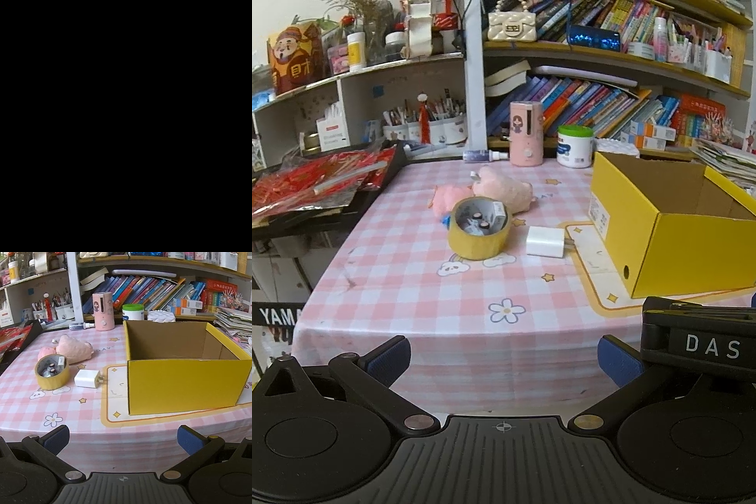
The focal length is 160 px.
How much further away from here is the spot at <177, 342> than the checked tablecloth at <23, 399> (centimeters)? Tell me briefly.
About 9.7 centimeters.
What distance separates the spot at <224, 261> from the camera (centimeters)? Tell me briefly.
The camera is 56.0 centimeters from the spot at <224, 261>.
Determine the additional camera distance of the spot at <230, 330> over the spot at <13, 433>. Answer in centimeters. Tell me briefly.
Estimated 33.4 centimeters.
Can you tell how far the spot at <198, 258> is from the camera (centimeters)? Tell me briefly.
The camera is 60.6 centimeters from the spot at <198, 258>.
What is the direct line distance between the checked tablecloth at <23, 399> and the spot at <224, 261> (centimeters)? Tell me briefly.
It comes to 98.7 centimeters.
